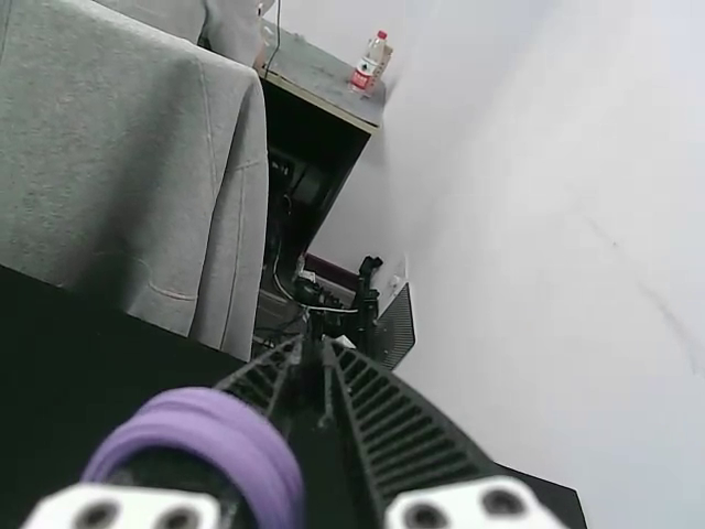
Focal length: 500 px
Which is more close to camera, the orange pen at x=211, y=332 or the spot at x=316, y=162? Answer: Can't see any orange pen
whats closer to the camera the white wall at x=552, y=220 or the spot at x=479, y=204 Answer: The white wall at x=552, y=220
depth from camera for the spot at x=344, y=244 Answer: 193.2 centimetres
